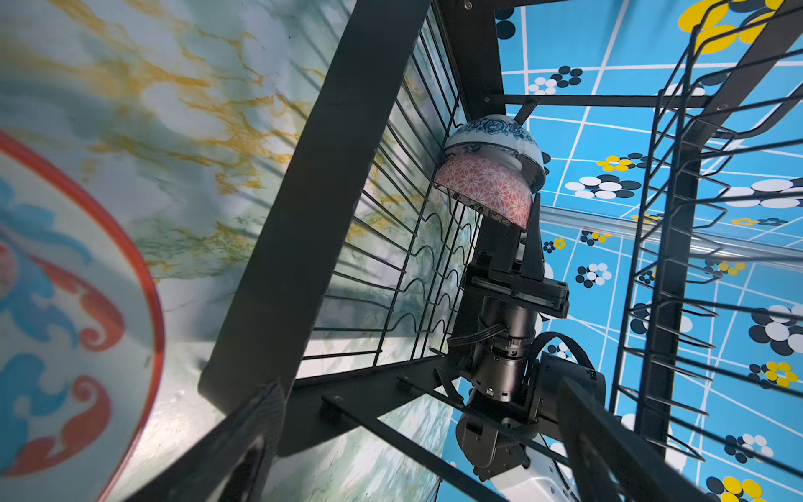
The coral-patterned bowl located at (82, 330) is to the right of the end effector, true?
Options: No | Yes
No
Estimate how much forward motion is left before the fingertips come level with the pink patterned bowl located at (486, 185).
Options: 92 mm | 195 mm | 44 mm | 21 mm
195 mm
Left of the end effector or right of it, where's the pink patterned bowl located at (486, 185)?
Options: left | right
right
How far above or below the gripper's pointing line is the coral-patterned bowl located at (82, 330) in the wrist camera image?
Options: down 35 mm | up 35 mm
up 35 mm
For the pink patterned bowl located at (486, 185), give the up-or-down offset from the gripper's boresight in the wrist image. [mm]
up 9 mm
